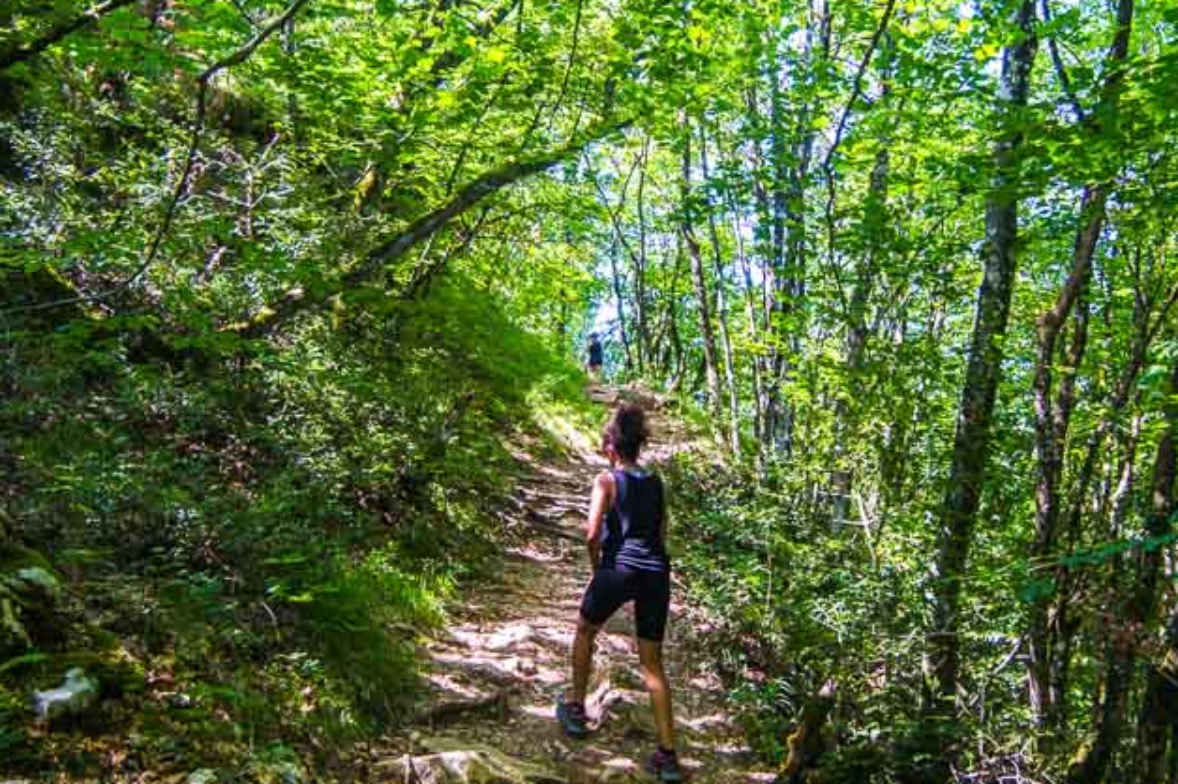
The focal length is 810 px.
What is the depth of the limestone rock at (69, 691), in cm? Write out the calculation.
Edge pixels: (35, 714), (94, 678)
Physical span ≈ 28.0 cm
Span in pixels = sqrt((94 - 35)^2 + (714 - 678)^2) = 69 px
Distance = focal length * physical span / span in pixels = 810 * 28.0 / 69 = 328.7 cm
